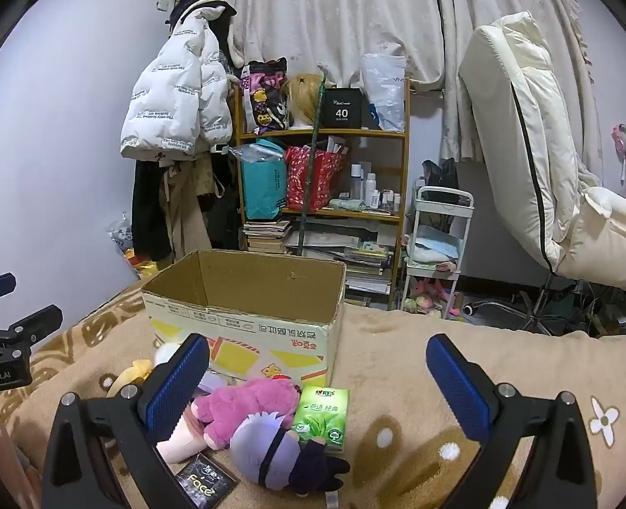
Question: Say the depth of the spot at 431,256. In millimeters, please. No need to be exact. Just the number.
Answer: 811

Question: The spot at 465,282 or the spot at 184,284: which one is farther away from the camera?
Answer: spot at 465,282

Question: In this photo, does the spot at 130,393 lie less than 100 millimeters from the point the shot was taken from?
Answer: Yes

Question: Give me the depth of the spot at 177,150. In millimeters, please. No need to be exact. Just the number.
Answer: 751

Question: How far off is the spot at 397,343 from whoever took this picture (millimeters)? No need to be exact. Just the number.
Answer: 353

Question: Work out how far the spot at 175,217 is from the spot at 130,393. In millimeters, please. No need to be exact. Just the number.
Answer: 1145

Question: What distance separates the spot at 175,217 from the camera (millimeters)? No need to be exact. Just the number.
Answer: 1032

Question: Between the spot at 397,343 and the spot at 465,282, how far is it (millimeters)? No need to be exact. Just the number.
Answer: 1083

